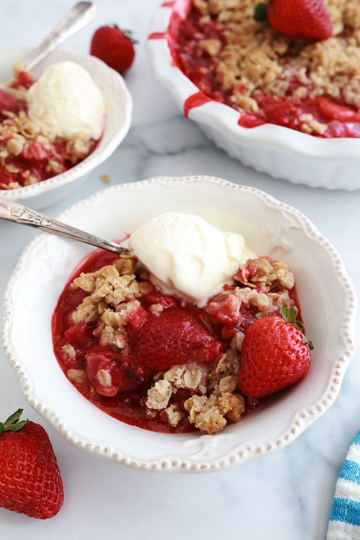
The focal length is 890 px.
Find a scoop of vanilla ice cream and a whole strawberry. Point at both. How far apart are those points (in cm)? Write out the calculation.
Scoop of vanilla ice cream: at (188, 255), depth ≈ 40.5 cm
Whole strawberry: at (273, 354), depth ≈ 36.2 cm
Difference in the image plane ≈ 5.4 cm
Depth difference = 40.5 - 36.2 = 4.3 cm
Distance = √(difference in the image plane² + depth difference²) = √(5.4² + 4.3²) = 6.9 cm
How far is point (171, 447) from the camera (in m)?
0.36
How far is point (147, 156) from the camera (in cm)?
51.8
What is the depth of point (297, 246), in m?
0.41
